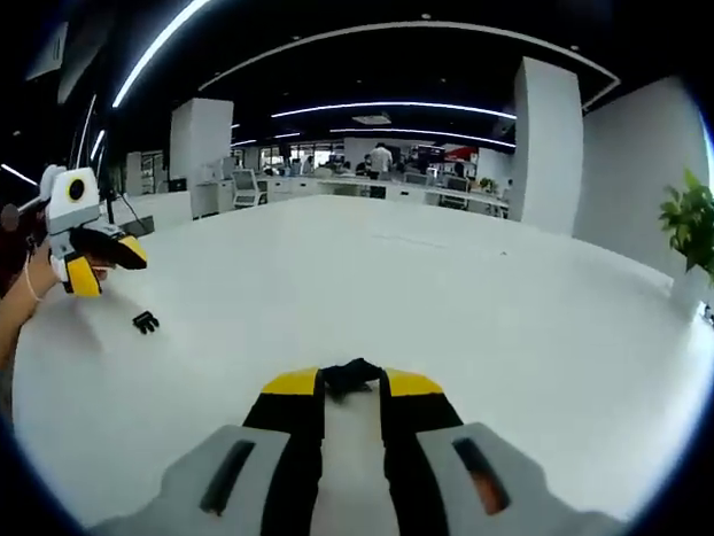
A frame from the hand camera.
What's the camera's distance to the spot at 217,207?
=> That's 380.1 cm.
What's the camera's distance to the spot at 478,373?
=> That's 13.4 cm.
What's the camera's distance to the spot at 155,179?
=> That's 363.8 cm.
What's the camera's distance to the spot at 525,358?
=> That's 14.2 cm.
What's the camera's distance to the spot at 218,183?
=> That's 321.5 cm.
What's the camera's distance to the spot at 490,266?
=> That's 31.9 cm.
